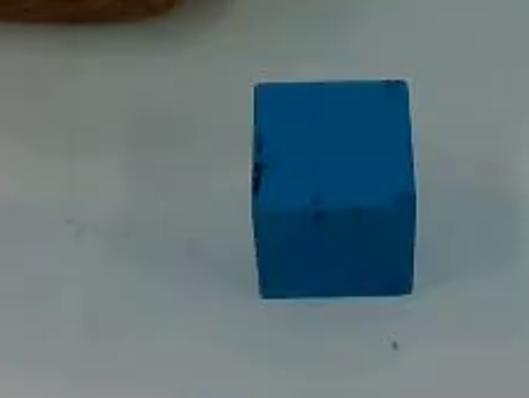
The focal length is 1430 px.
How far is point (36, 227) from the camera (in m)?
0.48
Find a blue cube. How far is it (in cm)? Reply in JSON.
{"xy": [332, 156], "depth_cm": 43.1}
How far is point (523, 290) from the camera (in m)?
0.46
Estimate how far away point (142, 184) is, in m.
0.49
